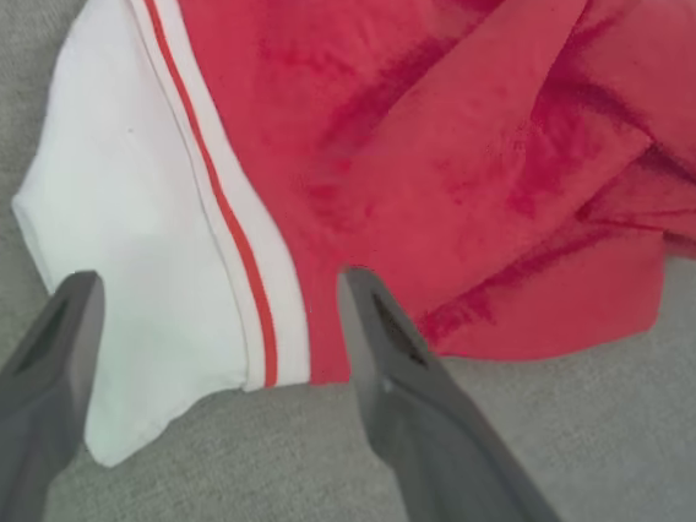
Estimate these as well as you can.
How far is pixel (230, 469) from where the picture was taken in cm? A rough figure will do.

18

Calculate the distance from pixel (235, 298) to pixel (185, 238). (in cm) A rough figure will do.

2

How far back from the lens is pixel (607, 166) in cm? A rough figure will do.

24

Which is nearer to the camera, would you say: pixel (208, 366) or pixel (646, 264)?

pixel (208, 366)

